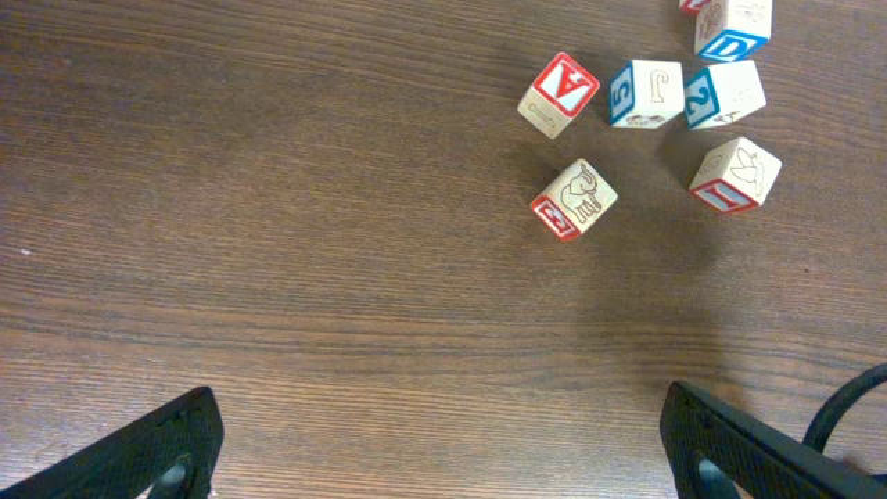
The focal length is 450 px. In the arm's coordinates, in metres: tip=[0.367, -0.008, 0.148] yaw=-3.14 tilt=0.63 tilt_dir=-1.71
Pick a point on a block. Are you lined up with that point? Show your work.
Block: at (577, 198)
Where the gripper would land if lowered vertically: (413, 357)
Error right in the image: about 0.085 m
Error up in the image: about 0.086 m
Image right, in the arm's axes = (cos(yaw), sin(yaw)) = (cos(-3.14), sin(-3.14)) = (-1.000, -0.002)
Image up, in the arm's axes = (-sin(yaw), cos(yaw)) = (0.002, -1.000)
Move = error right * image right + error up * image up = 0.085 * (-1.000, -0.002) + 0.086 * (0.002, -1.000) = (-0.085, -0.086) m
Goal = tip + move = (0.367, -0.008) + (-0.085, -0.086) = (0.282, -0.094) m
Distance to move = sqrt((-0.085)^2 + (-0.086)^2) = 0.121 m
Lined up (within 0.02 m)? 0.121 >= 0.02, so no
